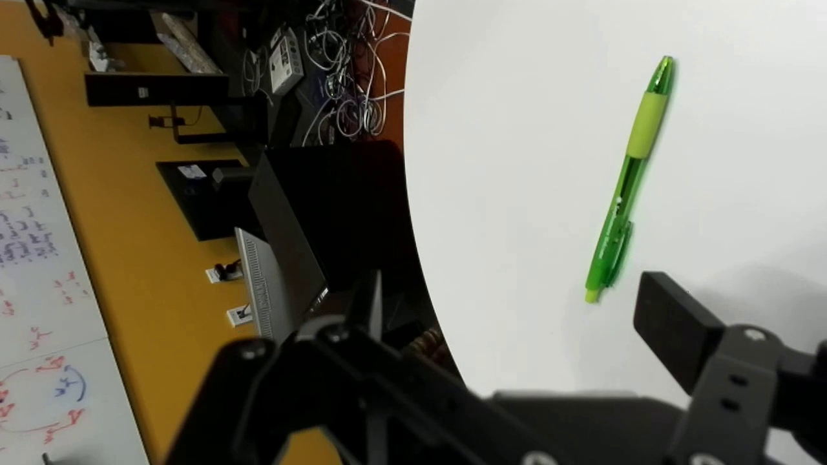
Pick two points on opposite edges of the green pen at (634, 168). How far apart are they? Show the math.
Physical size ≈ 13.4 cm
Edges: (594, 302), (669, 56)
Size in the image = √((669 − 594)² + (302 − 56)²) = 257 px
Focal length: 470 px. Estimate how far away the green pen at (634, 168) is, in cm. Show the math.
Distance from the camera = focal length × physical size ÷ size in the image = 470 × 13.4 ÷ 257 = 24.5 cm
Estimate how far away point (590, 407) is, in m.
0.093
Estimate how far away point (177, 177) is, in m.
2.063
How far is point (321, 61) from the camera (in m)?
1.881
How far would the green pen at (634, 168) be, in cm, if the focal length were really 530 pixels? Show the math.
Distance from the camera = focal length × physical size ÷ size in the image = 530 × 13.4 ÷ 257 = 27.6 cm
